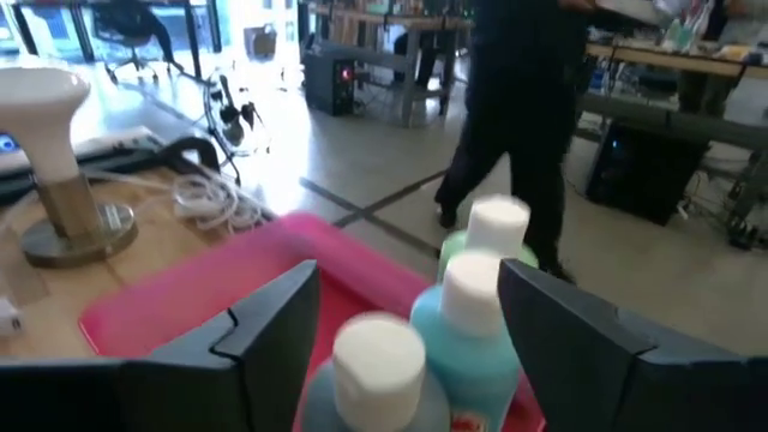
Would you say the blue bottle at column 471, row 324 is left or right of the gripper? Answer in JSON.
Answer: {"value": "right"}
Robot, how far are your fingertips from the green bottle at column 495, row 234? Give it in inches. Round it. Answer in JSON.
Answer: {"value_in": 3}
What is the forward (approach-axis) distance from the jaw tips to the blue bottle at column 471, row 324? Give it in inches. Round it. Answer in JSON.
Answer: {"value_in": 1}
